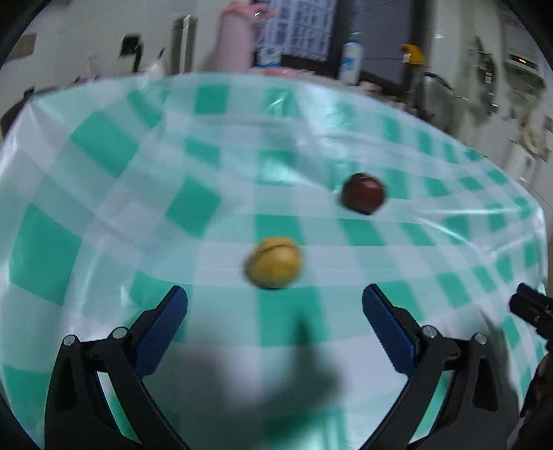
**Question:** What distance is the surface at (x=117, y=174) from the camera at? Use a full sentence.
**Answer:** In camera coordinates, the surface at (x=117, y=174) has a depth of 13.0 centimeters.

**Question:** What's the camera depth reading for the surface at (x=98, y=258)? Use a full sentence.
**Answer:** Along the camera's viewing axis, the surface at (x=98, y=258) is 12.5 centimeters out.

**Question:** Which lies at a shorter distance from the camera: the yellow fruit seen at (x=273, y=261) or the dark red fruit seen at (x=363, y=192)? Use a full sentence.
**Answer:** When the yellow fruit seen at (x=273, y=261) and the dark red fruit seen at (x=363, y=192) are compared by distance to the camera, the closer is the yellow fruit.

